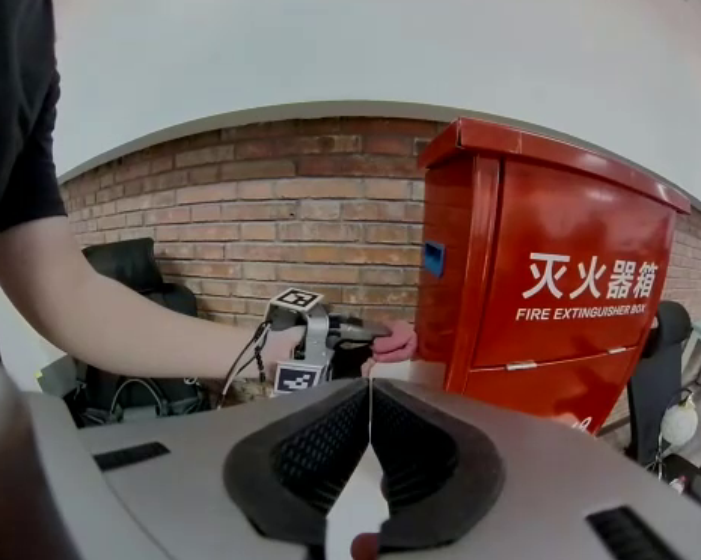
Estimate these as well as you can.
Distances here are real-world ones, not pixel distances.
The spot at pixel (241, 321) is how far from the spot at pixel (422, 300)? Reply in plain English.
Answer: It comes to 61.6cm.
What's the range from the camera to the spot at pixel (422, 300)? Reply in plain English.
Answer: I'd say 32.0cm.
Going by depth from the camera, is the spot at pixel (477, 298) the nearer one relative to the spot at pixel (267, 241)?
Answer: yes
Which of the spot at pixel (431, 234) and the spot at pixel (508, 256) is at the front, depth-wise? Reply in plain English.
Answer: Pretty sure it's the spot at pixel (508, 256).
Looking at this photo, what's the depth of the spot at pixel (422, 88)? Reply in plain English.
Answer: 34.8cm or so.
